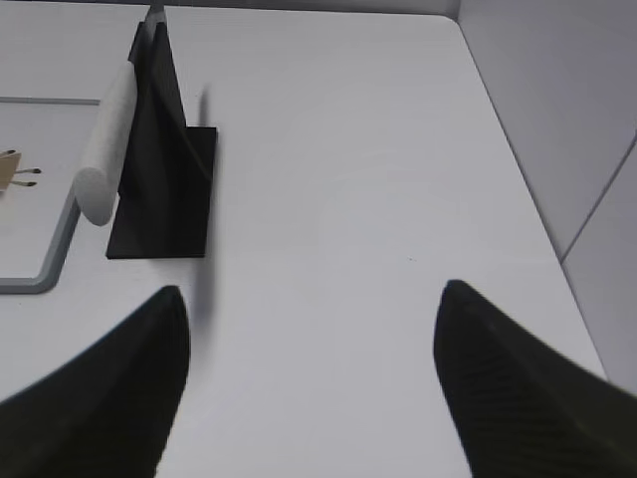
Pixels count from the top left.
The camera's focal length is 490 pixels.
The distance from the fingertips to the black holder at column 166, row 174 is 0.303 meters.
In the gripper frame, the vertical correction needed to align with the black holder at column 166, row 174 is 0.055 meters down.
